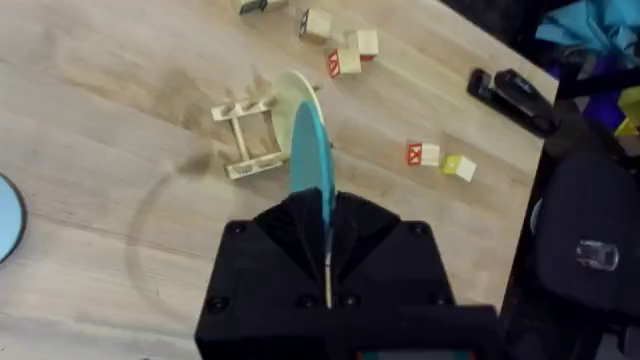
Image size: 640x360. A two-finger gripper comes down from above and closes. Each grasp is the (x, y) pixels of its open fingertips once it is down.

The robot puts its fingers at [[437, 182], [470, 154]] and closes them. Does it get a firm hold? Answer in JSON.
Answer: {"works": true}

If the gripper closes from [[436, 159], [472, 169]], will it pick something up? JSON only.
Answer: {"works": true}

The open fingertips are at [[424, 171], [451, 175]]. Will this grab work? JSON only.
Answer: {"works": false, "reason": "finger_hits_object"}

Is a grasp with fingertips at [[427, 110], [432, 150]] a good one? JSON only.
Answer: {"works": false, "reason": "finger_hits_object"}

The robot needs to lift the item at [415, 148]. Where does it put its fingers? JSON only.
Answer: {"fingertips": [[415, 180], [422, 132]]}

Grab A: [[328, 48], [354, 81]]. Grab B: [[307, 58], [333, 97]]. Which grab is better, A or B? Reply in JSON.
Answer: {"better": "A", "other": "misses"}

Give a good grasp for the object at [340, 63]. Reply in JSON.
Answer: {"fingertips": [[340, 19], [363, 82]]}

